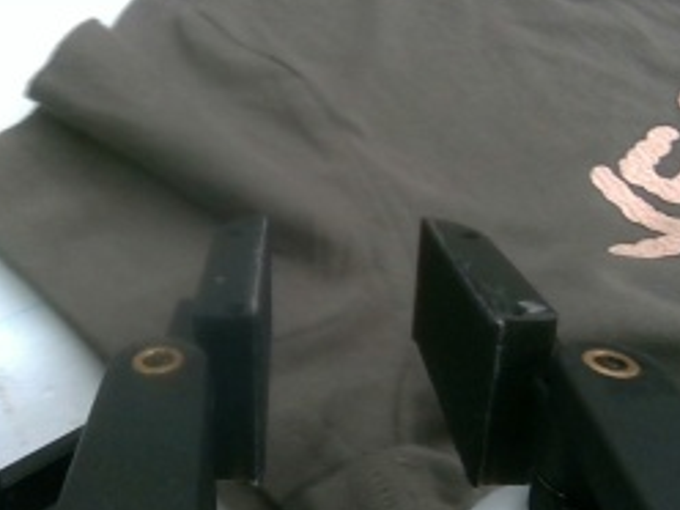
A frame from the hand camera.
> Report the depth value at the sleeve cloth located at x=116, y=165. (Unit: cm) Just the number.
13.9
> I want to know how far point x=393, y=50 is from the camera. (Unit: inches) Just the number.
7.3
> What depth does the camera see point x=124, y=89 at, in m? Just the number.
0.139
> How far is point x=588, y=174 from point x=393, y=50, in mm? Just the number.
68
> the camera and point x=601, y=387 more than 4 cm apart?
Yes.
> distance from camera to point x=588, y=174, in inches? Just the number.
6.9
